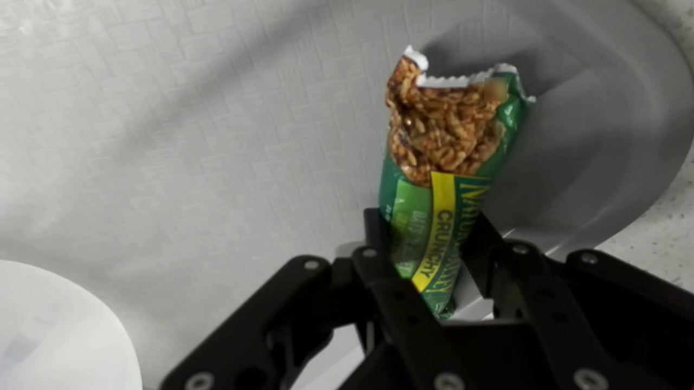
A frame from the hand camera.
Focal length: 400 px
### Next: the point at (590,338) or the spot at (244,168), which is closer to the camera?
point at (590,338)

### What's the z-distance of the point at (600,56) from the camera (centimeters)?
12.2

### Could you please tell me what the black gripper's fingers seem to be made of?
Black plastic or metal

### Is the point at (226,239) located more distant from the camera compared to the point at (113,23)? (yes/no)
Yes.

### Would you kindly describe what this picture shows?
A black robotic gripper holds a partly opened green Nature Valley Crunchy granola bar wrapper above a light grey, textured surface, with part of a round white object at the lower left.

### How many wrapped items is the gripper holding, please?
Just one

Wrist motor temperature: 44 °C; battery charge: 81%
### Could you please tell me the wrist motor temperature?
The wrist motor temperature is 44 °C.

